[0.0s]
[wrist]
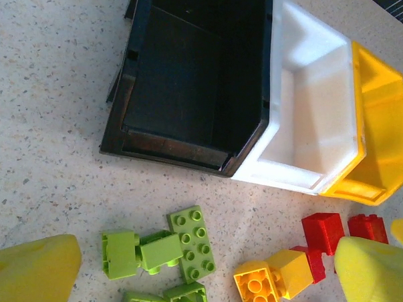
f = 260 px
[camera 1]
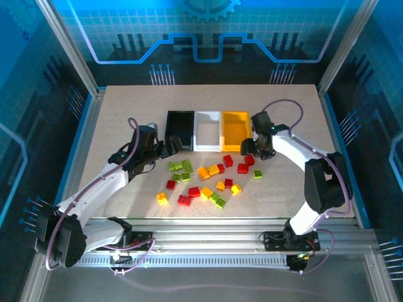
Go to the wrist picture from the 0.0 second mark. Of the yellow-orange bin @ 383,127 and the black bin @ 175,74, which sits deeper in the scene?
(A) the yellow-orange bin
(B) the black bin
A
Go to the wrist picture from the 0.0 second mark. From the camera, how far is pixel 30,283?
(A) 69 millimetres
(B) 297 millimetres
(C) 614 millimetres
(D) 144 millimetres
A
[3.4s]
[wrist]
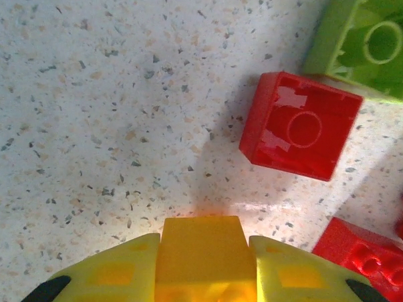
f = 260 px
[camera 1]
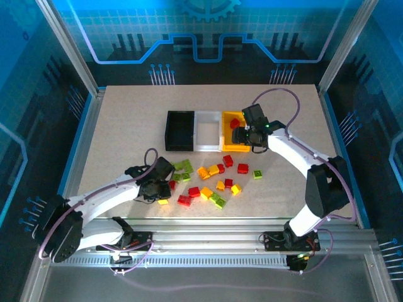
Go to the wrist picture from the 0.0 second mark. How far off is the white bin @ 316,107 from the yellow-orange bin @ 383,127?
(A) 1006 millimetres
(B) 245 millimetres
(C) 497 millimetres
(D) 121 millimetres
D
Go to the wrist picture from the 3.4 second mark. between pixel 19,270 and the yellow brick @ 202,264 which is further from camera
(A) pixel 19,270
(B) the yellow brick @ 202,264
A
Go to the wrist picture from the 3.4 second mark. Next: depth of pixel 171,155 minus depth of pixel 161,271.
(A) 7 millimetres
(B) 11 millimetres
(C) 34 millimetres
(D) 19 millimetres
C
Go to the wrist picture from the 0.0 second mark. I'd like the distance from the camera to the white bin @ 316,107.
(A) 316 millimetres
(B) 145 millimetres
A
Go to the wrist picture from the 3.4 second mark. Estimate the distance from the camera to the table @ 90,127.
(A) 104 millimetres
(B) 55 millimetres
A
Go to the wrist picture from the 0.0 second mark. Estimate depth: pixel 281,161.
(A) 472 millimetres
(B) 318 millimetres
B
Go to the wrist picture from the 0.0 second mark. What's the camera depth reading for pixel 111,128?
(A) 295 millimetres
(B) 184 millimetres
B
